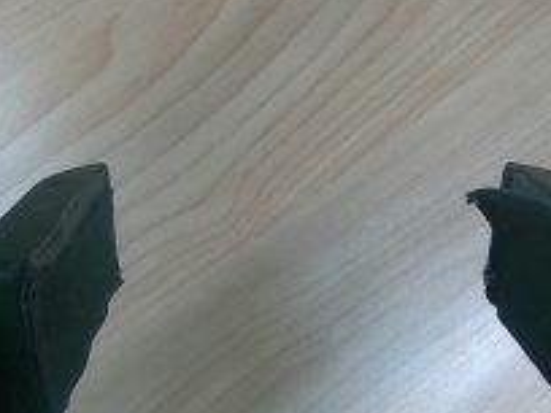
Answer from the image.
**Question:** What's the z-distance of the point at 417,14 from the camera?
**Answer:** Approx. 20.3 cm.

**Question:** Tell me how far into the scene the point at 6,314 sits, measured from the camera.
**Answer:** Approx. 7.1 cm.

**Question:** How far is the point at 395,179 located from the point at 33,379?
**Answer:** Approx. 13.7 cm.

**Question:** What is the direct line distance between the point at 144,171 and the point at 417,14?
**Answer:** Approx. 10.7 cm.

**Question:** How far away from the viewer does the point at 33,379 sit?
**Answer:** Approx. 7.4 cm.

**Question:** How far is the point at 260,79 to the point at 230,168?
**Answer:** Approx. 3.2 cm.

**Question:** Find the depth of the point at 260,79.
**Answer:** Approx. 19.1 cm.

**Question:** depth from camera for the point at 230,168
**Answer:** Approx. 18.3 cm.

